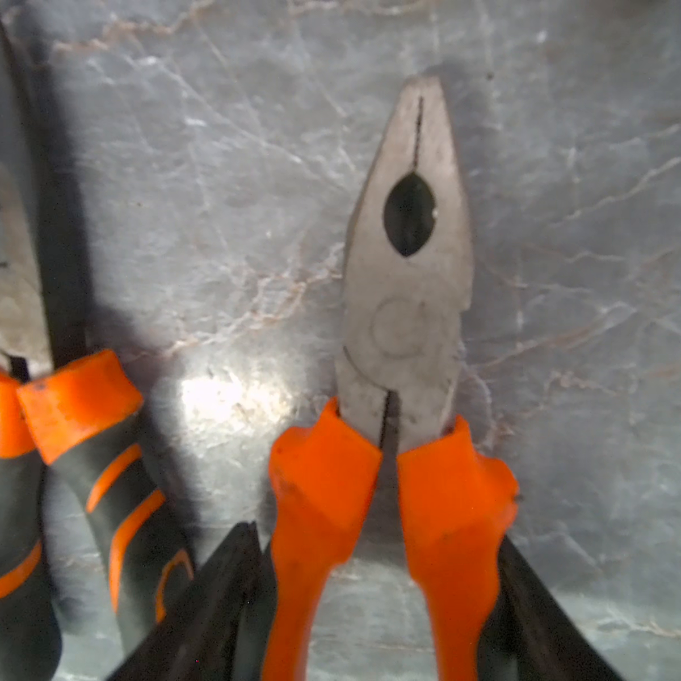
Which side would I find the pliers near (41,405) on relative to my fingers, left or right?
left

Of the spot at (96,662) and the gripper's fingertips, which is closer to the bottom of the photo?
the spot at (96,662)

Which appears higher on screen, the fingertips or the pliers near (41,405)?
the pliers near (41,405)

